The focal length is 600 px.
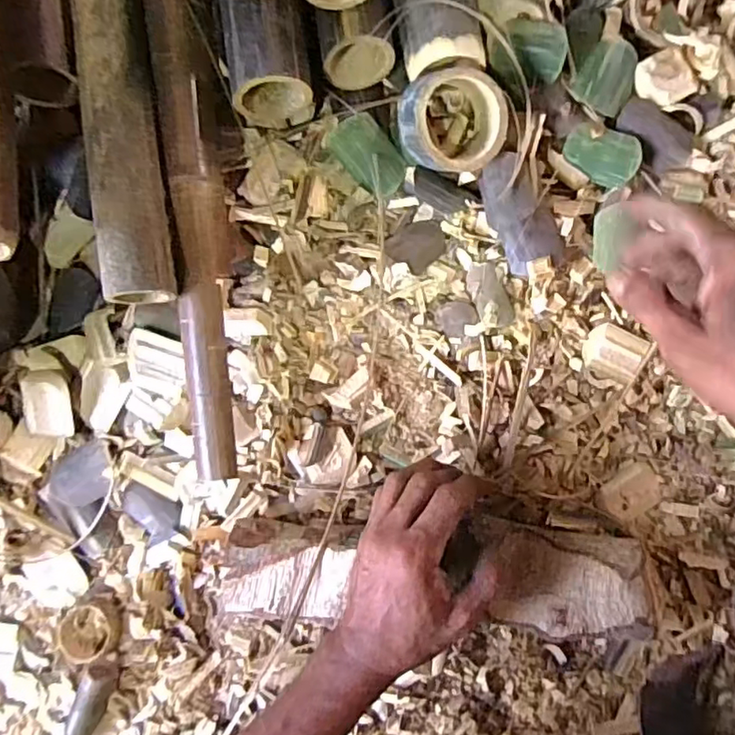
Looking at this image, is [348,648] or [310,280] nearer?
[348,648]

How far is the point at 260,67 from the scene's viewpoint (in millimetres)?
421

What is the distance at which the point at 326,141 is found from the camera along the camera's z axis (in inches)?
20.24

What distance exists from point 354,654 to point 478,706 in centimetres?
15.5

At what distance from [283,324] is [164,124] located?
0.560 ft

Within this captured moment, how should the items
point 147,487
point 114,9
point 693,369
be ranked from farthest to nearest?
point 147,487, point 114,9, point 693,369

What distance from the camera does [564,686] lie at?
0.468 m

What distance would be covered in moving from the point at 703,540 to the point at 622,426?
111 millimetres

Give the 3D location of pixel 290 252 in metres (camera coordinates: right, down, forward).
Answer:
(-0.062, -0.094, 0.505)

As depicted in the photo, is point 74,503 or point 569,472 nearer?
point 569,472

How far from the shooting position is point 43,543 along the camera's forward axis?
0.544 metres

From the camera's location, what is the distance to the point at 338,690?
389mm

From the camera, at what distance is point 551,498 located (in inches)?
18.86

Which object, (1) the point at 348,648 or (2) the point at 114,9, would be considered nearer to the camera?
(1) the point at 348,648

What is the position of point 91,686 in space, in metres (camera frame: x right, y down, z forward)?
(-0.225, 0.263, 0.498)

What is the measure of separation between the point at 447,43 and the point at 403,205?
12.2 cm

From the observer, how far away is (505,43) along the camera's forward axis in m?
0.460

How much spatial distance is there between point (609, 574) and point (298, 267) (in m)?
0.342

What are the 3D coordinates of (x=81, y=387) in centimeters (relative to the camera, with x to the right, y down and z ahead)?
(-24.5, 1.8, 53.7)

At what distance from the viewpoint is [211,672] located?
515 mm

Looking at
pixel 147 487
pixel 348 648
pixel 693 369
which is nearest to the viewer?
pixel 693 369

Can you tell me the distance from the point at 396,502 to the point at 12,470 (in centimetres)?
36.0

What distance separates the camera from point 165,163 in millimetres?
468
